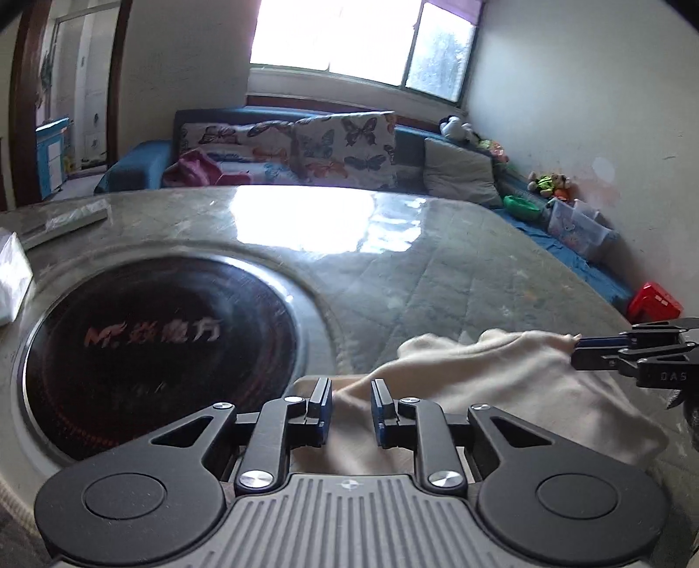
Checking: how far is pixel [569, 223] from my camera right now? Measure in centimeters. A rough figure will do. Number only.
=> 163
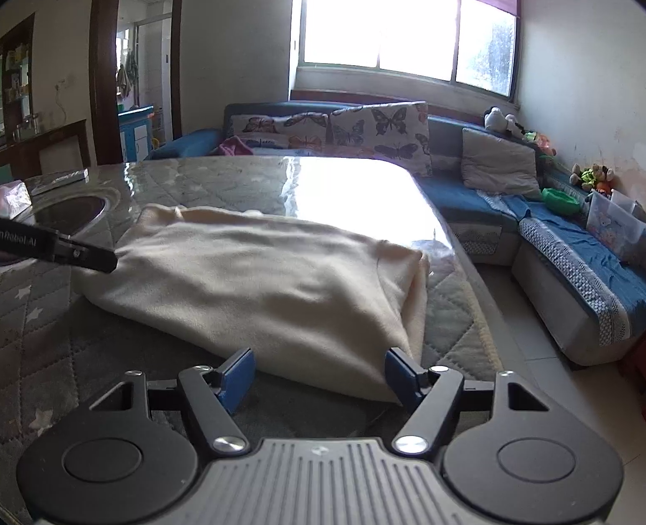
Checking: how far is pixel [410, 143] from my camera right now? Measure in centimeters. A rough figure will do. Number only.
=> 175
